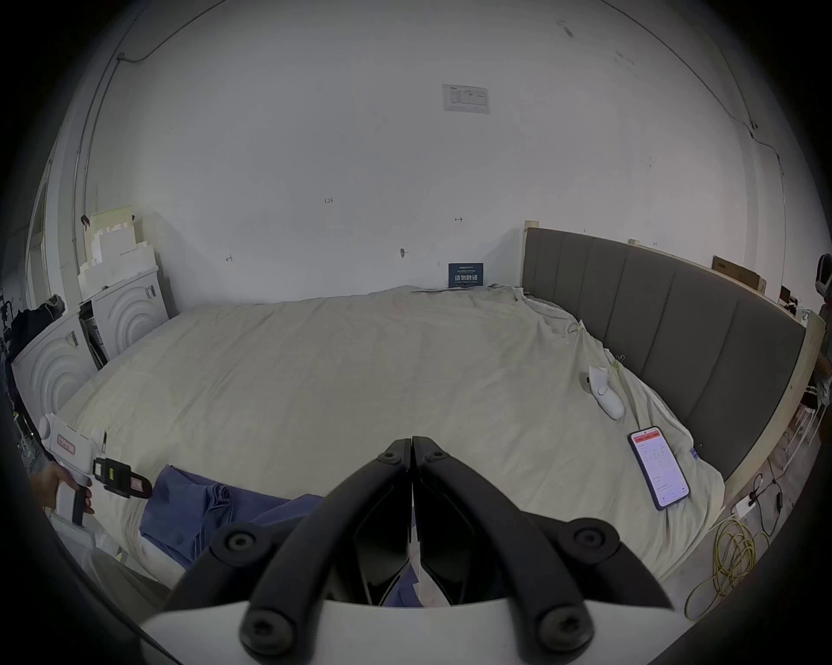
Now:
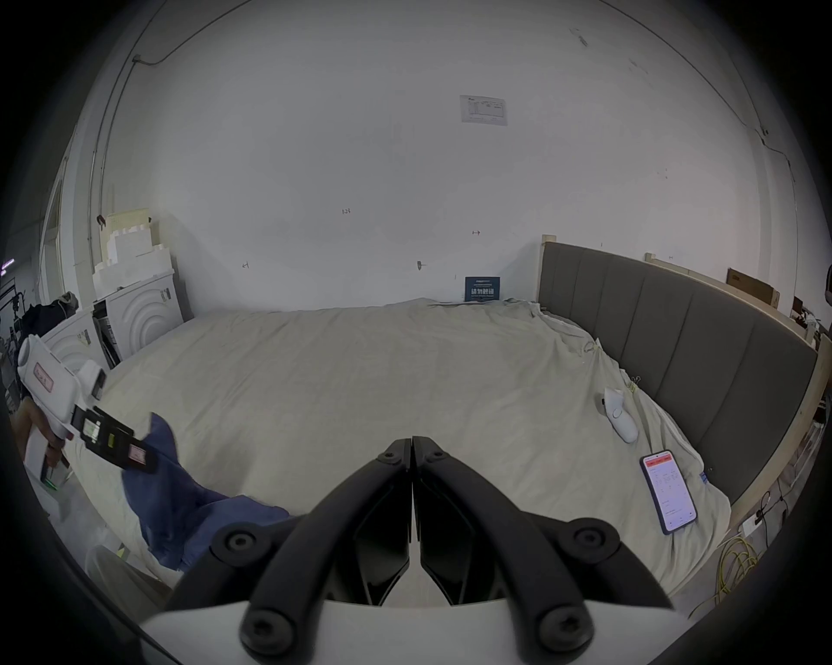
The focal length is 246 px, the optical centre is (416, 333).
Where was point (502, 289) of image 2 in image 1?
[486, 275]
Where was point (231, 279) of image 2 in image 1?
[215, 274]
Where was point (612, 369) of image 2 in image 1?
[596, 348]
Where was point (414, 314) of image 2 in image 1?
[397, 301]
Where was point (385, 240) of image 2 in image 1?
[368, 229]
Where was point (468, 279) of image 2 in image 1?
[452, 266]
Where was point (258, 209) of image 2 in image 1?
[241, 202]
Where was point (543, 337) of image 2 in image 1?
[527, 320]
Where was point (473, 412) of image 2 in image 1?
[458, 392]
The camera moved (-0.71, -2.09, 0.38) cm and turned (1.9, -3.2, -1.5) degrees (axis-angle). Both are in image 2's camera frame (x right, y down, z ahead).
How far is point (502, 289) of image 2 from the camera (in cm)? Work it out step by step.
Match in image 1: (486, 275)
Lens distortion: small
Corrected for the turn = (486, 275) rotated by (-1.9, 3.2, 1.5) degrees = (502, 285)
Disparity in y = 285 - 289 = -4 px, too small to triangulate
Estimated depth ≈ 118.5 cm
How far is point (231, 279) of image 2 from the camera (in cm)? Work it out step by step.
Match in image 1: (215, 274)
Lens distortion: too large to triangulate
Estimated depth ≈ 118.0 cm
